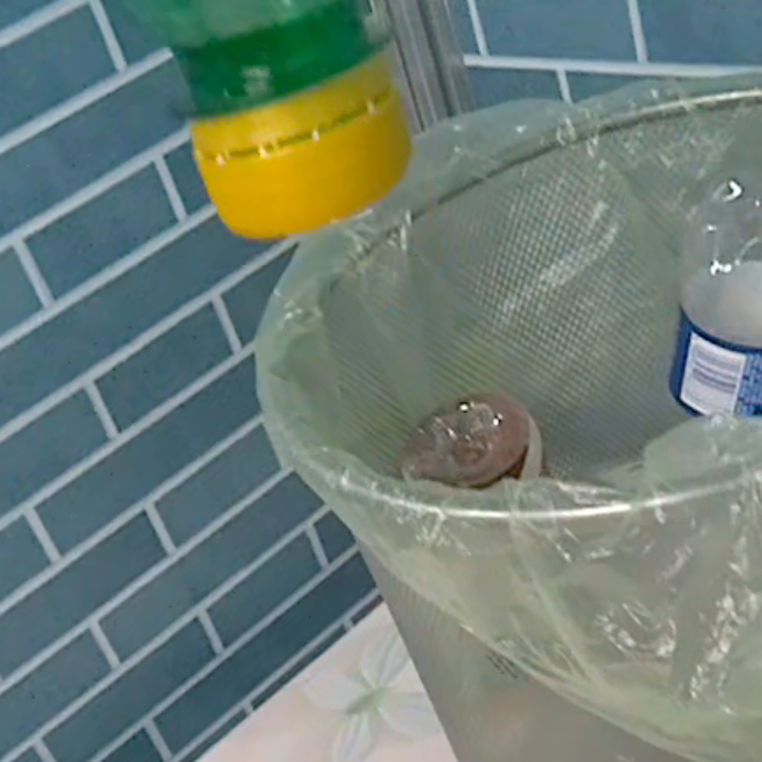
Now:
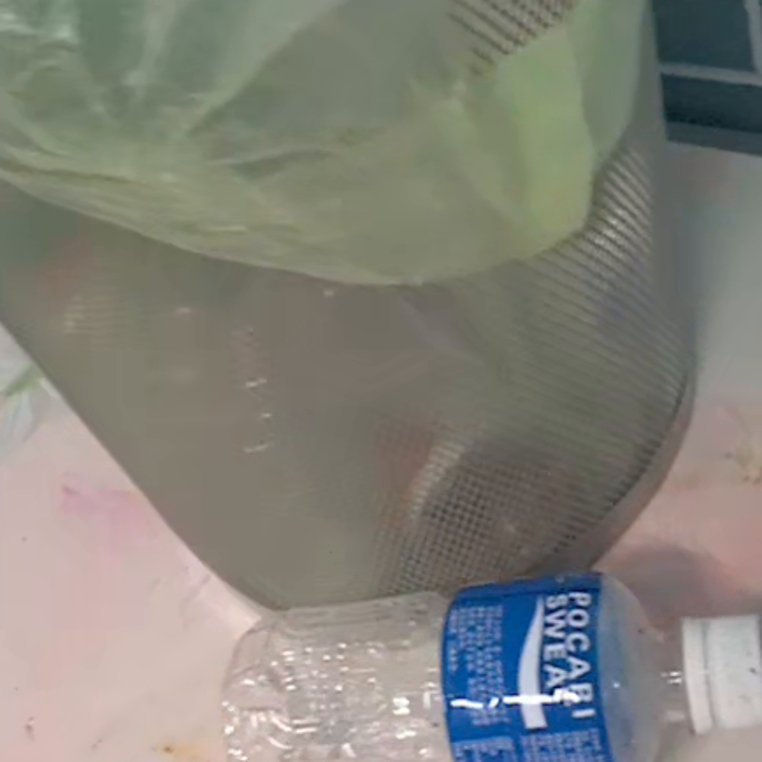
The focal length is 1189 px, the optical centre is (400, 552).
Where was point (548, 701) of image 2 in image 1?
out of view
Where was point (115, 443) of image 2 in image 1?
out of view
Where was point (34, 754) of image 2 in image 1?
out of view
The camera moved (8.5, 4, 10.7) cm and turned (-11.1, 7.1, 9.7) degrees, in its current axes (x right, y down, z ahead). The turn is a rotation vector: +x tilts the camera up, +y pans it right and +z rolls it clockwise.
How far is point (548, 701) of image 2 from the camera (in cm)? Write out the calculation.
In image 1: out of view, so can't triangulate
Estimated depth ≈ 33.0 cm
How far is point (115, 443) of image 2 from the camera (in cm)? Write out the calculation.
In image 1: out of view, so can't triangulate
Estimated depth ≈ 39.1 cm
